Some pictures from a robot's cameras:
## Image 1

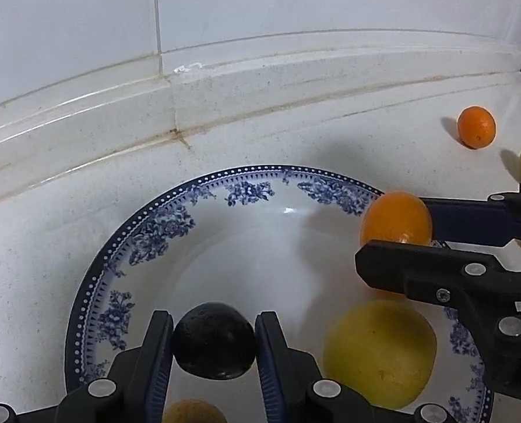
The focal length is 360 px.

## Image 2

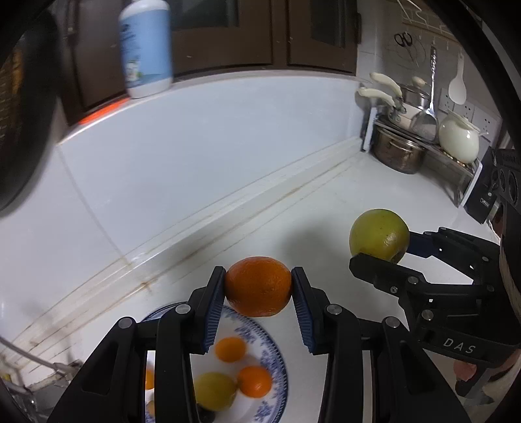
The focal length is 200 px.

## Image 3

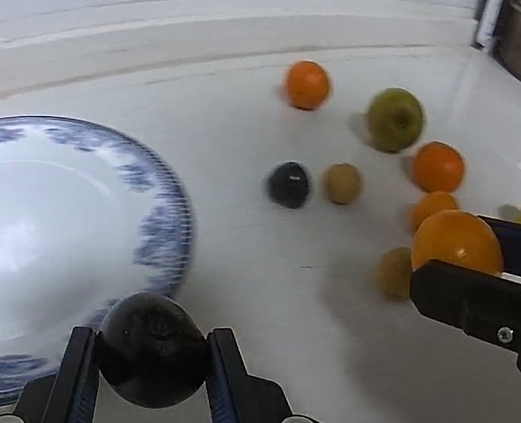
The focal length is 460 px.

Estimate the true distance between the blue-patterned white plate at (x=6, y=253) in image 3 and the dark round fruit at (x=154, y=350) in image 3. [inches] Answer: About 6 inches apart.
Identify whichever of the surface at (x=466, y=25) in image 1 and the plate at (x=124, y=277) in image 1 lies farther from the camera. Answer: That's the surface at (x=466, y=25) in image 1.
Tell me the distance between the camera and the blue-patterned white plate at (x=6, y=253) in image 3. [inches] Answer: Around 8 inches.
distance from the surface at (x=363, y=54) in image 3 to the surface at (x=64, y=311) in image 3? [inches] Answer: Estimated: 18 inches.
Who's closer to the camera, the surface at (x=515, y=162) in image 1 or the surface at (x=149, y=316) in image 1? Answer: It's the surface at (x=149, y=316) in image 1.
